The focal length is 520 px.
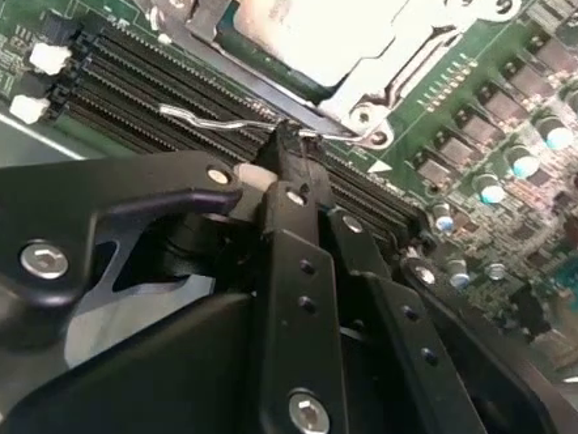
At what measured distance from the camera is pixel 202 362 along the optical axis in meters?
0.07

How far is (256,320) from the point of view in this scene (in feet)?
0.26

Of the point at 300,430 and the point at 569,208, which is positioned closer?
the point at 300,430

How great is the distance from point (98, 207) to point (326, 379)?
0.145 ft

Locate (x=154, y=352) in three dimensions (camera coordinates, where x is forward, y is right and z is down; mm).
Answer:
(69, -18, 18)

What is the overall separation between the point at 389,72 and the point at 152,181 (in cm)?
9.5

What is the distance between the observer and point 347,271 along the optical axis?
0.11 meters

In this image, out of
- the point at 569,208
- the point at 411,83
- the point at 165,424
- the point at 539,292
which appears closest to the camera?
the point at 165,424

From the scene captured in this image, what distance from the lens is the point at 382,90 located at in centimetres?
16.7

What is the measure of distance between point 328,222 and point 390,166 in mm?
76

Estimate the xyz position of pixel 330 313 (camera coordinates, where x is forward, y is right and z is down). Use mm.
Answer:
(85, 6, 15)

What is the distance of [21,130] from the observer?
0.567 feet

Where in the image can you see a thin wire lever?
(211,123)

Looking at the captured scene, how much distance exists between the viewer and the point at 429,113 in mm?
177

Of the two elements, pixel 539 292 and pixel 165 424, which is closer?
pixel 165 424

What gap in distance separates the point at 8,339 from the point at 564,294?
0.723 ft

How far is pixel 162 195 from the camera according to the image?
9.5 centimetres

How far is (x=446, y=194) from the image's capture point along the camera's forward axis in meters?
0.20
